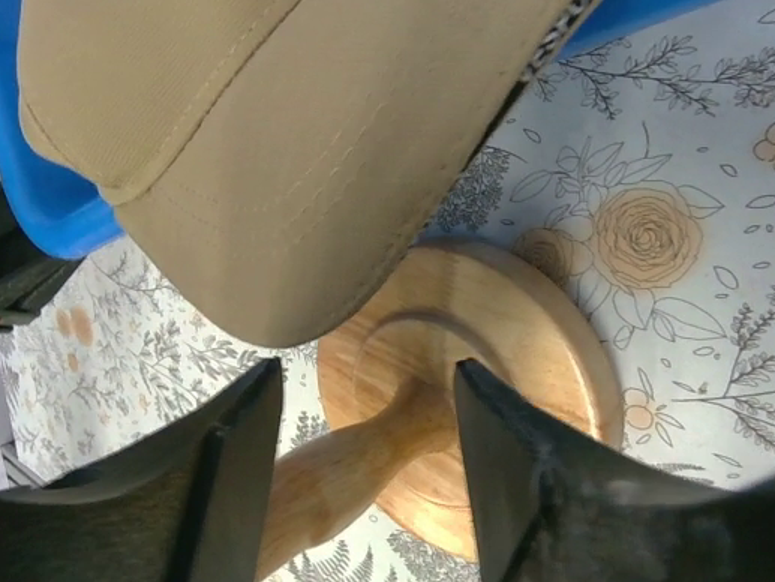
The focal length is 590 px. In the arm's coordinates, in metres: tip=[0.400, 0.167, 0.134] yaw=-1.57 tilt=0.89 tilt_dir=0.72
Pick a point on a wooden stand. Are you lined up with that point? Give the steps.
Wooden stand: at (552, 353)
Going straight down, the gripper lands at: (561, 281)
Error right in the image ≈ 0.005 m
Error up in the image ≈ -0.025 m
Image right, in the arm's axes = (cos(yaw), sin(yaw)) = (cos(-1.57), sin(-1.57)) = (0.001, -1.000)
Image up, in the arm's axes = (-sin(yaw), cos(yaw)) = (1.000, 0.001)
Move = error right · image right + error up · image up = 0.005 · (0.001, -1.000) + (-0.025) · (1.000, 0.001) = (-0.025, -0.005) m
Goal = tip + move = (0.400, 0.167) + (-0.025, -0.005) = (0.375, 0.162) m
Distance to move = √((-0.025)² + (-0.005)²) = 0.025 m
Lined up (within 0.02 m)? 0.025 ≥ 0.02, so no
